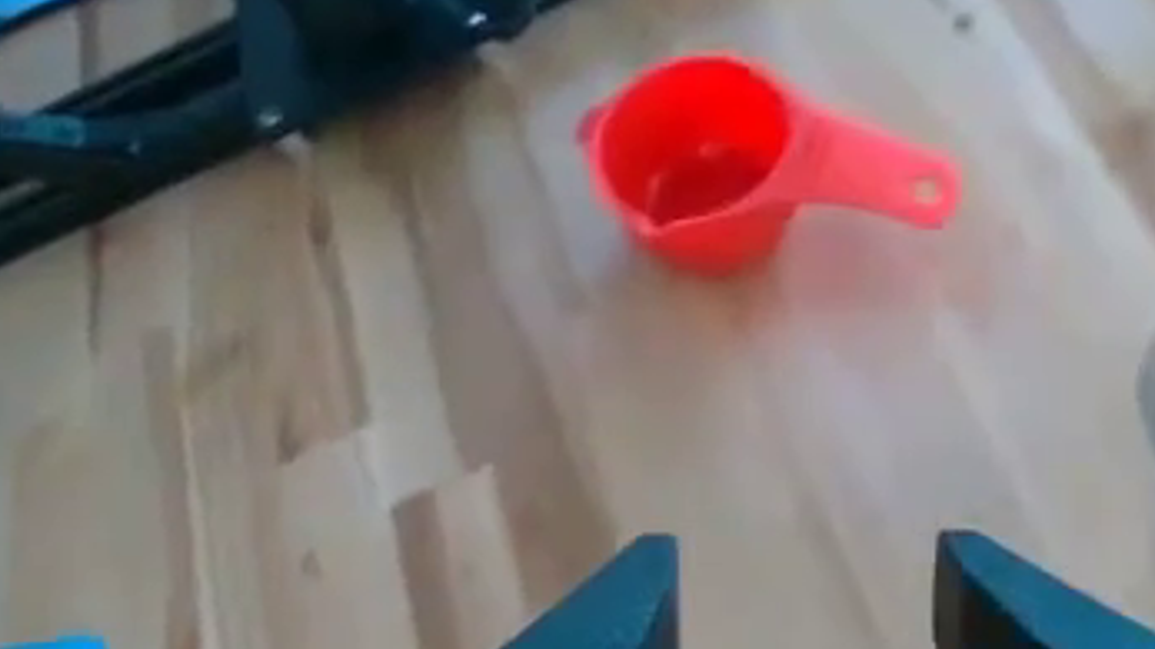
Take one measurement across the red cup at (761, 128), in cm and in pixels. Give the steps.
Real span ~ 6.9 cm
Endpoints: (747, 61), (784, 230)
Span in pixels = sqrt((784 - 747)**2 + (230 - 61)**2) = 173 px
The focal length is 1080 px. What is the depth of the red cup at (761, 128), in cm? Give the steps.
Depth = focal length * real span / span in pixels = 1080 * 6.9 / 173 = 43.1 cm
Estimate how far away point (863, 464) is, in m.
0.390
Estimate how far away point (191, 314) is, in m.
0.505
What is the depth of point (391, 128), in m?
0.524
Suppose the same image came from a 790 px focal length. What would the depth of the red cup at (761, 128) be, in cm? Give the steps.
Depth = focal length * real span / span in pixels = 790 * 6.9 / 173 = 31.5 cm
